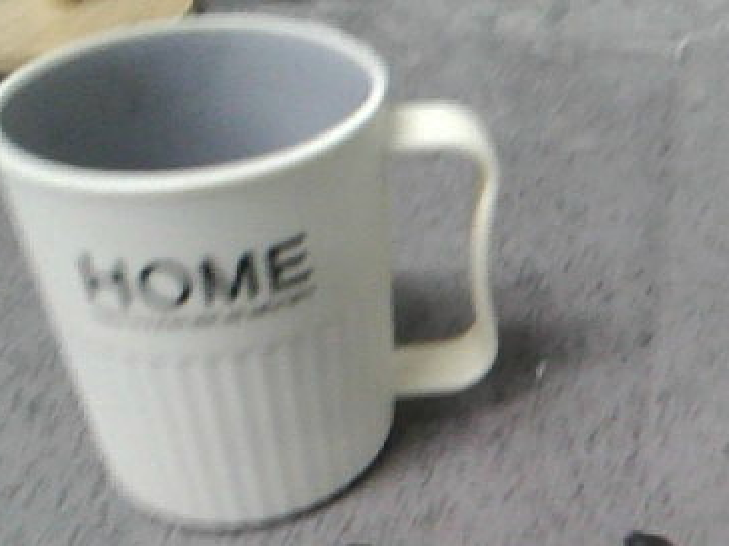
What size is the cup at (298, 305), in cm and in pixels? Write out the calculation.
Real size ≈ 11.8 cm
Endpoints: (187, 20), (362, 469)
Size in pixels = √((362 − 187)² + (469 − 20)²) = 482 px
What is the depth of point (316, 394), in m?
0.228
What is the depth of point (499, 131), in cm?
41.3
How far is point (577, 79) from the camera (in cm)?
45.5
